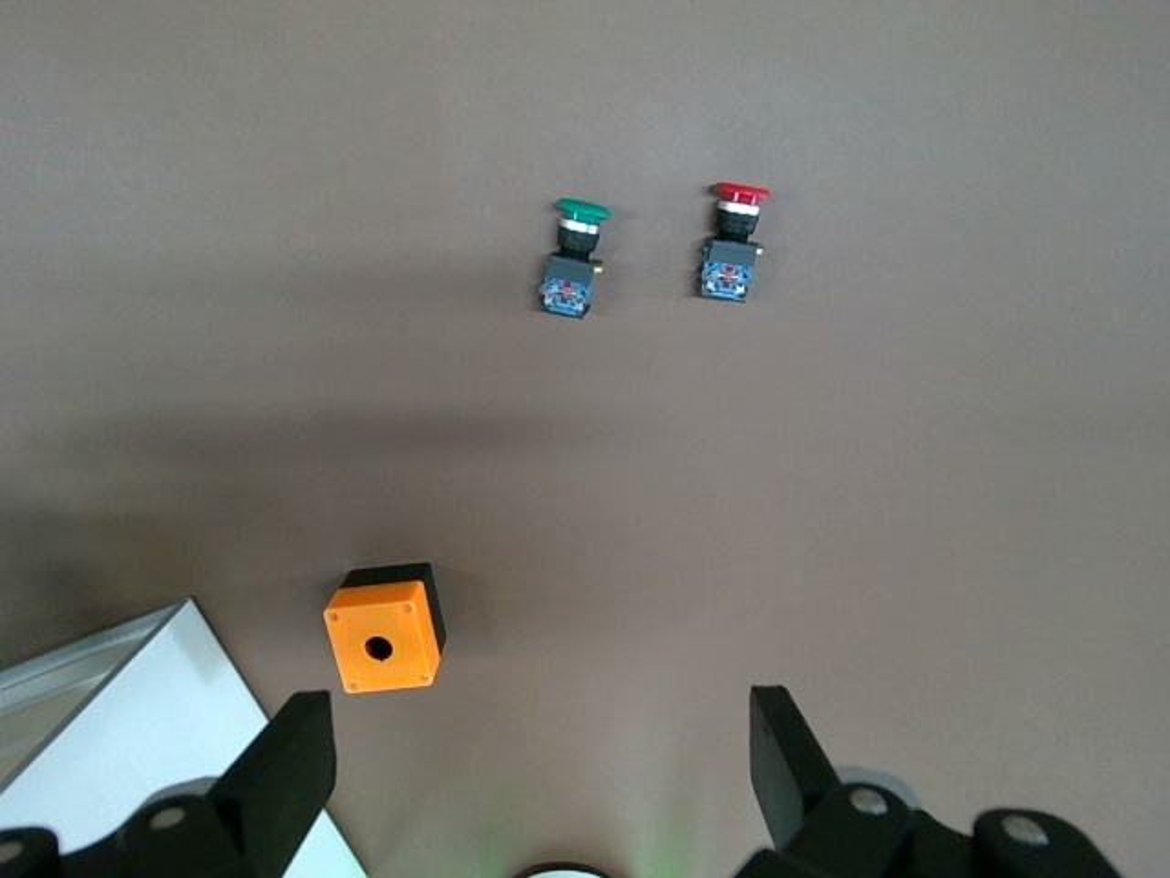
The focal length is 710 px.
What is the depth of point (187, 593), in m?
0.607
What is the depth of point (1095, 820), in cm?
68.5
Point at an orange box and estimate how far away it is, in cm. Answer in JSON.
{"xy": [384, 617], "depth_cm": 54.2}
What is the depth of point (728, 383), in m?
0.549
